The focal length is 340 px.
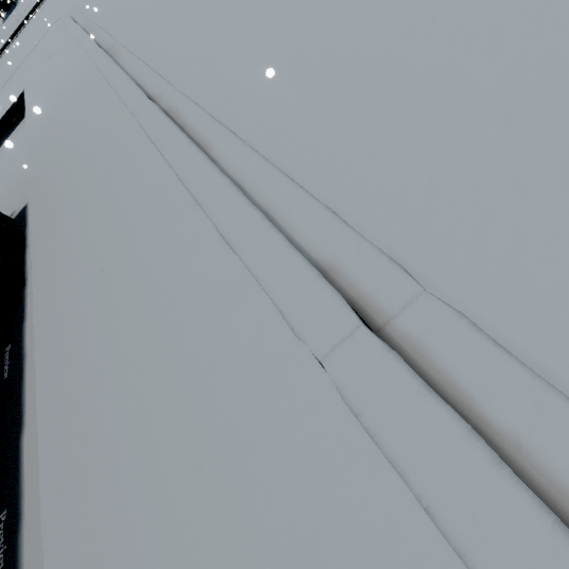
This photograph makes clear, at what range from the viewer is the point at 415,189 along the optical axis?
243 cm

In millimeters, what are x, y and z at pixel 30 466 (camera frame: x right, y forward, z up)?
(-2835, 3648, -2033)

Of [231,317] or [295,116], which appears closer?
[231,317]

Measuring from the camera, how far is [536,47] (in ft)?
7.93

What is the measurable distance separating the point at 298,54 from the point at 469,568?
4.61 metres

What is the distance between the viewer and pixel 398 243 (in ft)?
7.58

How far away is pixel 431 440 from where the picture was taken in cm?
150

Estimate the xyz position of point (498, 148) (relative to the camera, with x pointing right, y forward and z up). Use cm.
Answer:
(137, 224, 87)

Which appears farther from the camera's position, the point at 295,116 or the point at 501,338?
the point at 295,116

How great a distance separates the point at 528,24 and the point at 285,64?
7.84ft

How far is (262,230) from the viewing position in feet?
8.50

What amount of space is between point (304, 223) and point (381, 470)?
5.88 ft

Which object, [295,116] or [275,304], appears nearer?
[275,304]

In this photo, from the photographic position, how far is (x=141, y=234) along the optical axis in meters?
3.55

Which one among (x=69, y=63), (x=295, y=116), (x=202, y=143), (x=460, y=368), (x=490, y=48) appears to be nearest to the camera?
(x=460, y=368)

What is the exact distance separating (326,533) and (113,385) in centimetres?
204

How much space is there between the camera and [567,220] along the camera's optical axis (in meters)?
1.87

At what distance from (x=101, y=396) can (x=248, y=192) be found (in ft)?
7.27

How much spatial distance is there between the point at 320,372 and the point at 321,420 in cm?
26

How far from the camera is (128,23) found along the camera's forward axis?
8795mm

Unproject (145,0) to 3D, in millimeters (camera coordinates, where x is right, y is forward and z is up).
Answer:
(-3553, 8841, 7245)

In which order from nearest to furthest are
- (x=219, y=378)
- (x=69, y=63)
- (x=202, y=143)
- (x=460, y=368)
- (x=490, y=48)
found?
1. (x=460, y=368)
2. (x=219, y=378)
3. (x=490, y=48)
4. (x=202, y=143)
5. (x=69, y=63)

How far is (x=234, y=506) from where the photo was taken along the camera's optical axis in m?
1.83
